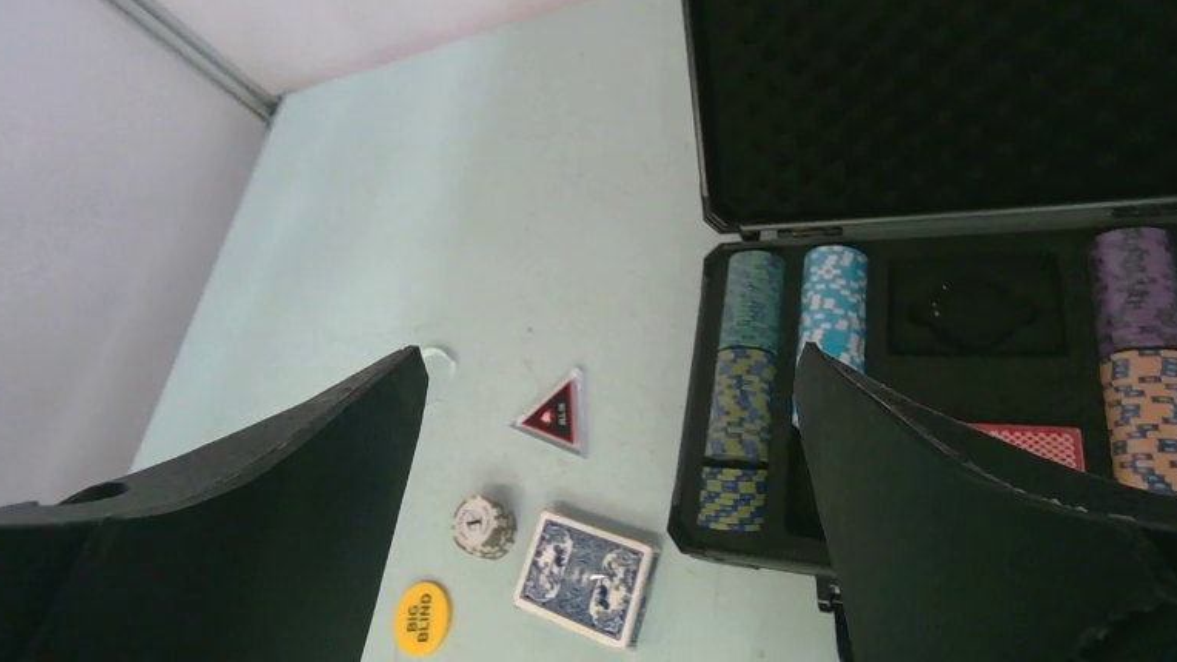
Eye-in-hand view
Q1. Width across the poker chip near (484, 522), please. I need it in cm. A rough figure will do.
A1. around 5 cm

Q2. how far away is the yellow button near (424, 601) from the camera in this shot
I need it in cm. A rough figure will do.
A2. around 50 cm

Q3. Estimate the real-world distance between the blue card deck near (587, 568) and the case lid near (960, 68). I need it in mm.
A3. around 394 mm

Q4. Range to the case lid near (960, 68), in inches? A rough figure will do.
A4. around 16 in

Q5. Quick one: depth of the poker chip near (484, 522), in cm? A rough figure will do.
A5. around 48 cm

